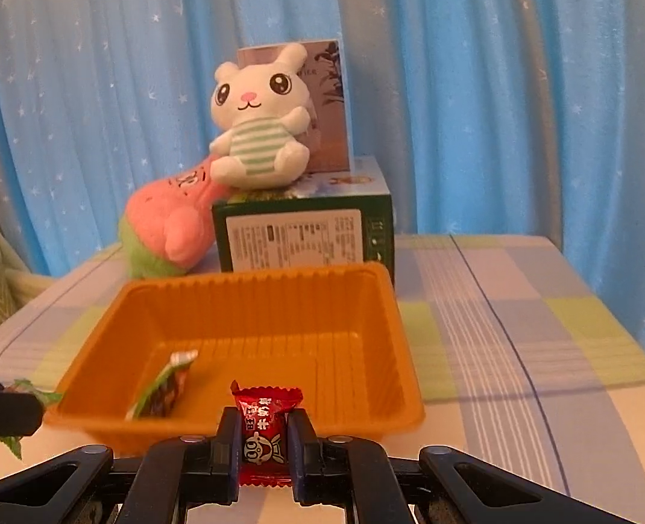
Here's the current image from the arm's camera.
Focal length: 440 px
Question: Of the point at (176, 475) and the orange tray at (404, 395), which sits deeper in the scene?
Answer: orange tray at (404, 395)

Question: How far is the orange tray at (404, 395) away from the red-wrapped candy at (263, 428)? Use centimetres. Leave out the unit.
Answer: 17.8

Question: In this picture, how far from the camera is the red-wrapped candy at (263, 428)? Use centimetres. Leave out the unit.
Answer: 12.4

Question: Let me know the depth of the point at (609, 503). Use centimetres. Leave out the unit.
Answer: 23.8

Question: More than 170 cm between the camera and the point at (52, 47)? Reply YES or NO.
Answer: NO.

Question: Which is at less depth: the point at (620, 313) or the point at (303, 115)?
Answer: point at (303, 115)

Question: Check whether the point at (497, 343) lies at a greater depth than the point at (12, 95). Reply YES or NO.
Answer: NO.

